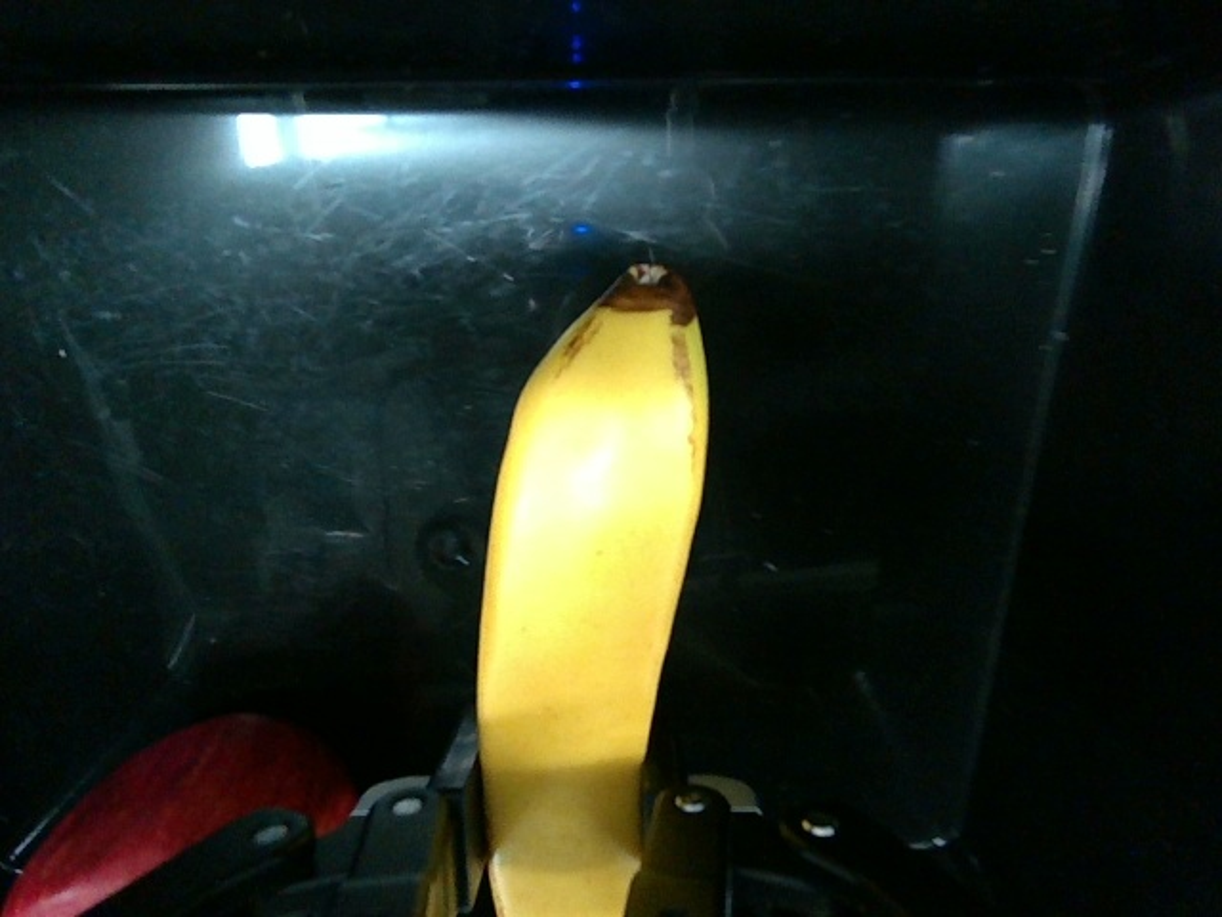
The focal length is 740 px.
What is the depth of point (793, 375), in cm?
17.7
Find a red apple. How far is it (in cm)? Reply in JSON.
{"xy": [161, 814], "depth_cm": 16.4}
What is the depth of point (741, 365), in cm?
17.6
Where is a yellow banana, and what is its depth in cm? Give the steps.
Location: (583, 553)
Edge pixels: (485, 577), (677, 608)
Span in pixels = √((677 − 485)² + (608 − 577)²) = 194 px
Real span ≈ 3.2 cm
Distance = focal length × real span ÷ span in pixels = 740 × 3.2 ÷ 194 = 12.2 cm
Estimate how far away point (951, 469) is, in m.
0.19
